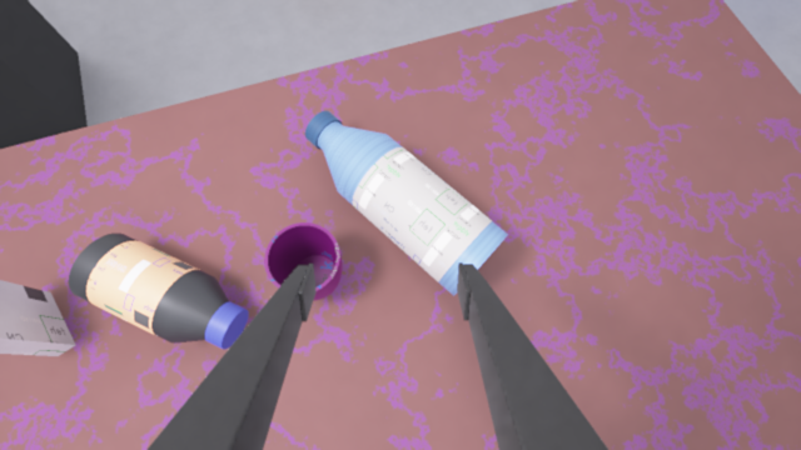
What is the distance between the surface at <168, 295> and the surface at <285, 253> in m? 0.081
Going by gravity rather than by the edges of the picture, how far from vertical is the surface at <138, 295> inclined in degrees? 76
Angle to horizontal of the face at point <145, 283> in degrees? 6
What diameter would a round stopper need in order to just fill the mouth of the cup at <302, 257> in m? 0.046
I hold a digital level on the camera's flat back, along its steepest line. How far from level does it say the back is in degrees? 20
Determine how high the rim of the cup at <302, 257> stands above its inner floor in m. 0.056
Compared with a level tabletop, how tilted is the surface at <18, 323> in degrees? 90
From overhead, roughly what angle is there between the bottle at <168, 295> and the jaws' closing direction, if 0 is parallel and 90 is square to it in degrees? 25
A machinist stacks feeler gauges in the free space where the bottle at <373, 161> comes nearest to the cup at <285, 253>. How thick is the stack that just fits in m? 0.034
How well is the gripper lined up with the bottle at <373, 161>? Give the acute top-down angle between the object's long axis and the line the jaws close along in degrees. 43
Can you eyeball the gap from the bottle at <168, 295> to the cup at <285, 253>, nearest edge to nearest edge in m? 0.029
